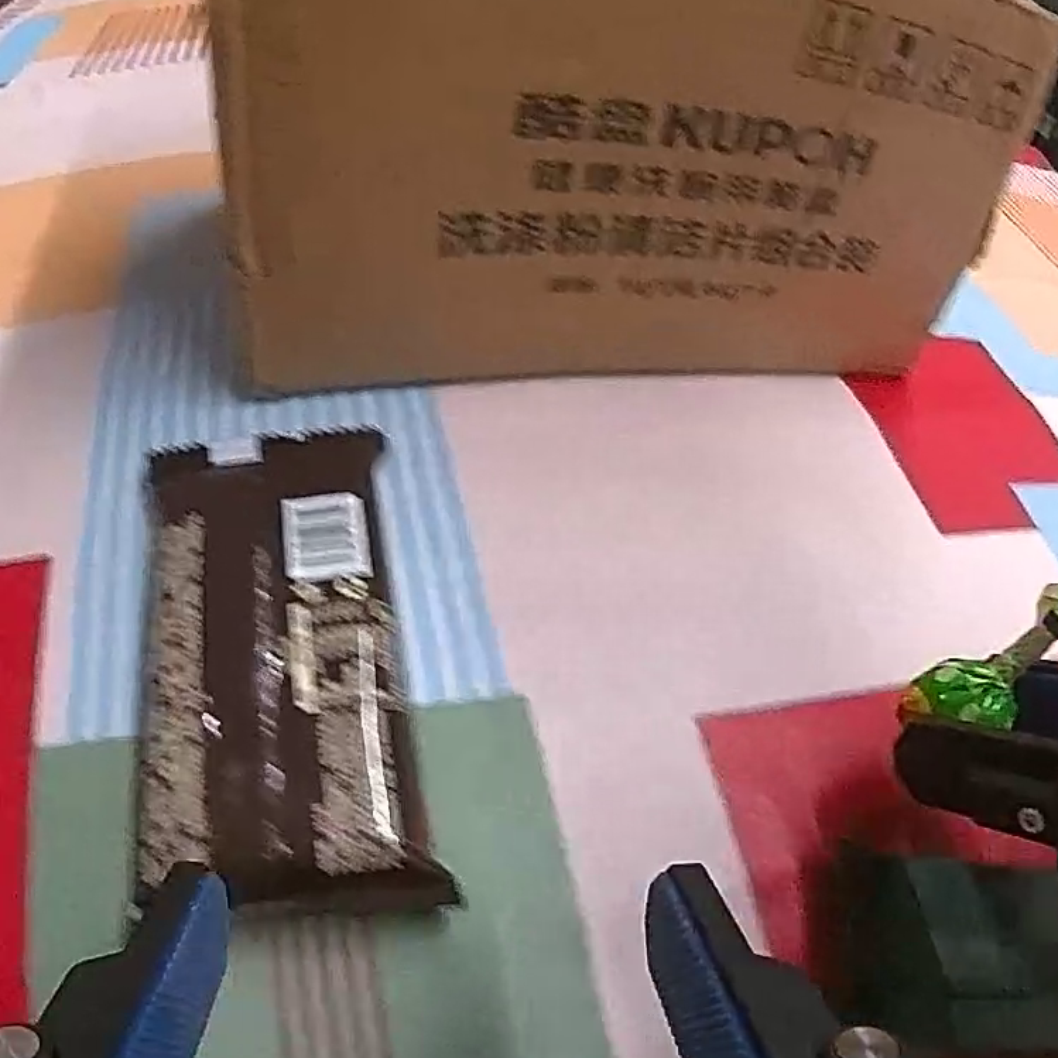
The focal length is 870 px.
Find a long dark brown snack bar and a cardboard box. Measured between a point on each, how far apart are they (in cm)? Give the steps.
Long dark brown snack bar: at (286, 682), depth ≈ 17.5 cm
Cardboard box: at (589, 125), depth ≈ 17.8 cm
Difference across the image ≈ 14.9 cm
Depth difference = 17.8 - 17.5 = 0.3 cm
Straight-line distance = sqrt(difference across the image^2 + depth difference^2) = sqrt(14.9^2 + 0.3^2) = 14.9 cm
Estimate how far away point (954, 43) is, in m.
0.155
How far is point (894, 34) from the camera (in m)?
0.154
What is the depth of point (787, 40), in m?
0.158
